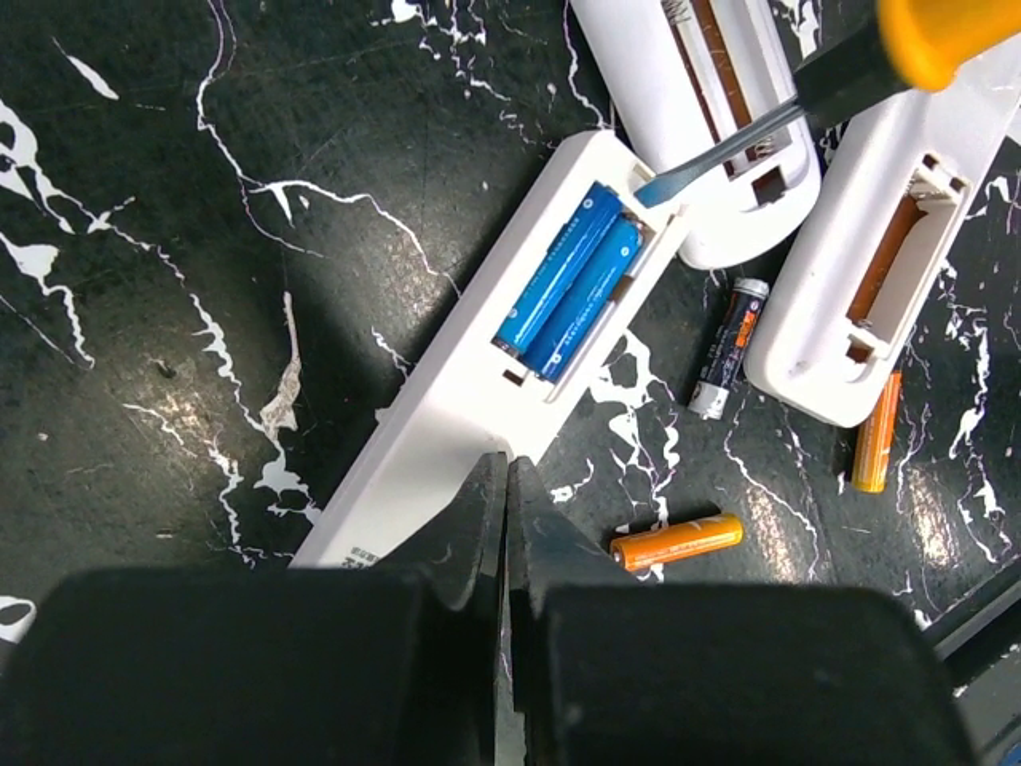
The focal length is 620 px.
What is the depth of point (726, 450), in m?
0.201
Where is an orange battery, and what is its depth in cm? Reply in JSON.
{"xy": [713, 533], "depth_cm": 19.5}
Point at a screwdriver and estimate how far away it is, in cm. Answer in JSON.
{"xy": [913, 43], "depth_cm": 9.2}
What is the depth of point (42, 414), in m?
0.136
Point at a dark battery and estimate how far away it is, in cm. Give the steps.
Position in the image: (718, 375)
Edge pixels: (702, 416), (754, 279)
Size in pixels = √((754 − 702)² + (416 − 279)²) = 147 px
Actual size ≈ 4.3 cm
Distance from the camera = focal length × actual size ÷ size in pixels = 620 × 4.3 ÷ 147 = 18.1 cm
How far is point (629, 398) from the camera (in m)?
0.184
